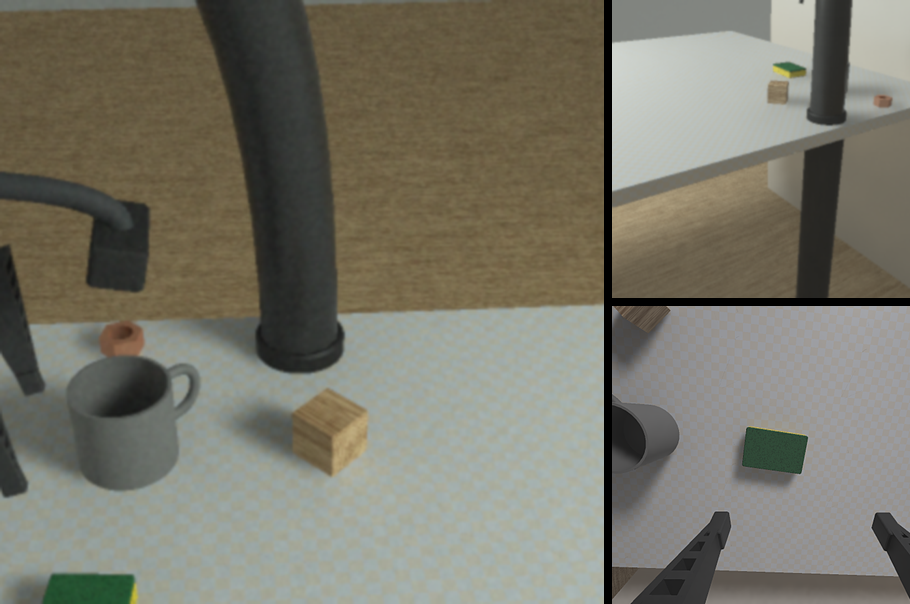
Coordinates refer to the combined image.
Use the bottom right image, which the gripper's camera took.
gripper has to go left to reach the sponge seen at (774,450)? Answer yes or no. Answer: Yes.
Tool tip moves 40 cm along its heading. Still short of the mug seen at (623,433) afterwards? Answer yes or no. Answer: No.
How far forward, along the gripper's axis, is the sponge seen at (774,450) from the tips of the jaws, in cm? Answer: 18.1
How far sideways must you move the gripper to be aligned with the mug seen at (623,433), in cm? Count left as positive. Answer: 26.2
